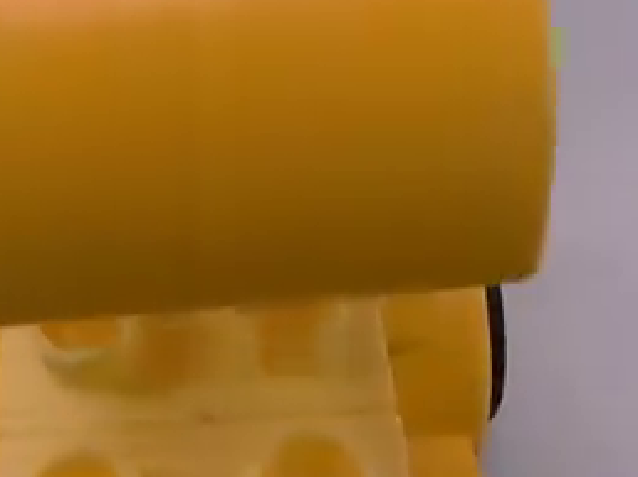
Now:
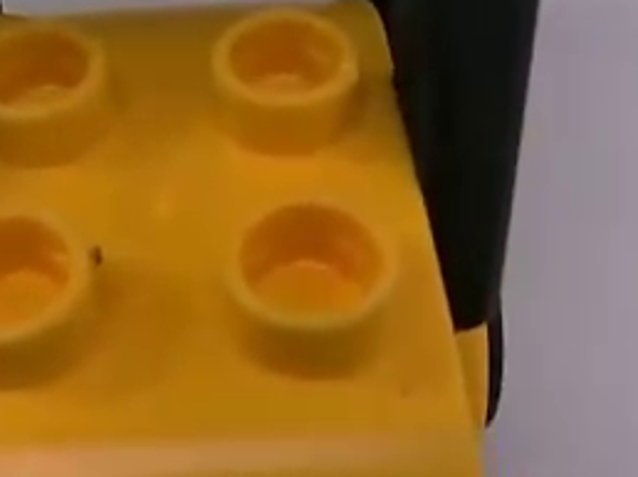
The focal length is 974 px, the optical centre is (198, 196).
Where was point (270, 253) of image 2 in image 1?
moved
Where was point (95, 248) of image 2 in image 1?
moved
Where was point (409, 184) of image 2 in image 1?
moved
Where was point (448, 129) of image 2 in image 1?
moved
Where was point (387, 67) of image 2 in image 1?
moved
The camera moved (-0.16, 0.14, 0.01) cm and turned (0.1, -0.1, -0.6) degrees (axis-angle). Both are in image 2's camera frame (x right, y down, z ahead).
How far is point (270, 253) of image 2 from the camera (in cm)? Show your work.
Match in image 1: it moved, so can't triangulate
Estimated depth ≈ 6.1 cm
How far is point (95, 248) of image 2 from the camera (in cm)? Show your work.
Match in image 1: it moved, so can't triangulate
Estimated depth ≈ 6.3 cm
